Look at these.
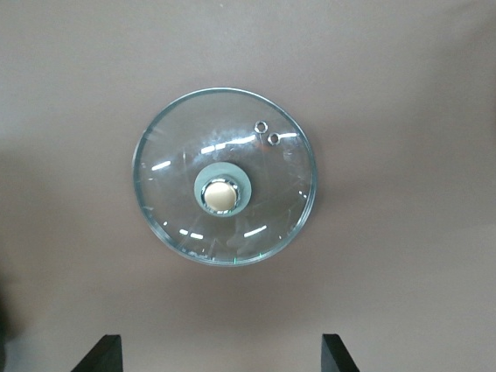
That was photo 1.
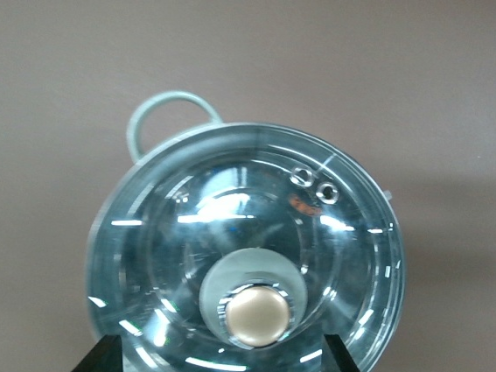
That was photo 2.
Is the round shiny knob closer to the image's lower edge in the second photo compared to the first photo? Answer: Yes.
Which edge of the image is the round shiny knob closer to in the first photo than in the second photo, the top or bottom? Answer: Top.
